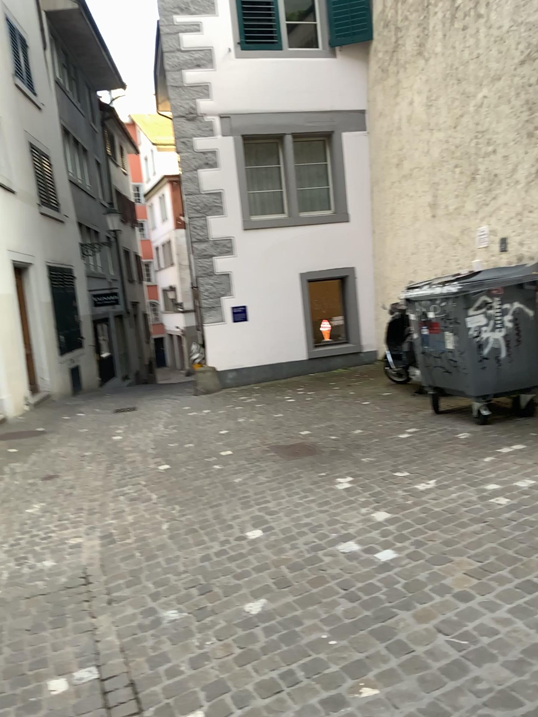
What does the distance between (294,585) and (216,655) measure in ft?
1.87

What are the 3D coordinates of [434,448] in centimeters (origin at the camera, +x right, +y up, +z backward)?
(129, -76, -464)

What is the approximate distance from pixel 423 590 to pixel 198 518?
182 centimetres

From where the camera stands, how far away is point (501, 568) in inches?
105

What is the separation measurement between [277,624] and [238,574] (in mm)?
581

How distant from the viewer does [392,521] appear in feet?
11.2

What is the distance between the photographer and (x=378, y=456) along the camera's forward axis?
472 centimetres

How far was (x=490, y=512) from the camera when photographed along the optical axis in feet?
10.7

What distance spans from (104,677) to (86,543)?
4.84ft

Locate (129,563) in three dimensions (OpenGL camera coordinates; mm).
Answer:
(-809, -1238, -3479)

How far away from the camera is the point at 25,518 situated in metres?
4.34

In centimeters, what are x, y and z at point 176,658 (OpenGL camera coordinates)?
(-38, -127, -247)

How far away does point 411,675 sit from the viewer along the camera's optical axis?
210 centimetres

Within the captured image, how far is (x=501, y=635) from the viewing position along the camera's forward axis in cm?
221

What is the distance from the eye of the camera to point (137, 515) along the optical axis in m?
4.25

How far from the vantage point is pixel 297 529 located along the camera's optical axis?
3545 mm
